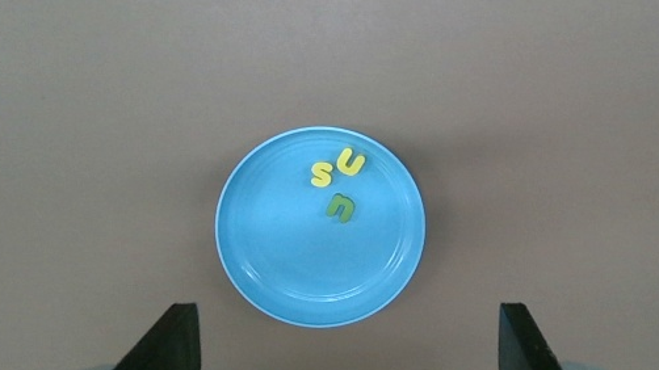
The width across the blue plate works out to 20 cm.
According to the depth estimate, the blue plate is 50 cm from the camera.
